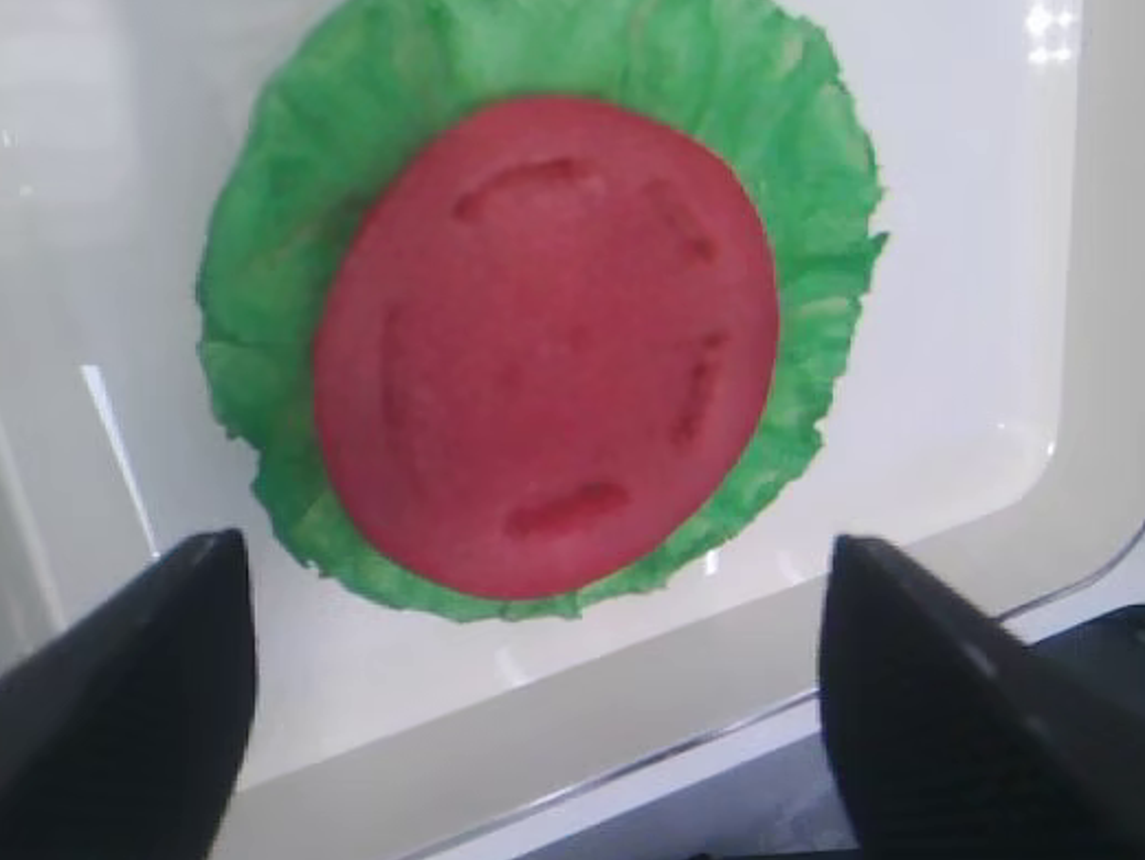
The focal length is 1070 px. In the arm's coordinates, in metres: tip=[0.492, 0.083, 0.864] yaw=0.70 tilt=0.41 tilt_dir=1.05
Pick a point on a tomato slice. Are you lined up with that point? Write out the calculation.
Tomato slice: pixel (546, 344)
Where the gripper would land: (405, 431)
Gap right in the image ≈ 0.023 m
Gap up in the image ≈ 0.012 m
Image right, in the arm's axes = (cos(yaw), sin(yaw)) = (cos(0.70), sin(0.70)) = (0.765, 0.644)
Image up, in the arm's axes = (-sin(yaw), cos(yaw)) = (-0.644, 0.765)
Move = gap right × image right + gap up × image up = 0.023 × (0.765, 0.644) + 0.012 × (-0.644, 0.765) = (0.010, 0.024) m
Goal = tip + move = (0.492, 0.083) + (0.010, 0.024) = (0.502, 0.107) m
Distance to move = √(0.010² + 0.024²) = 0.026 m
Lined up (within 0.02 m)? 0.026 ≥ 0.02, so no
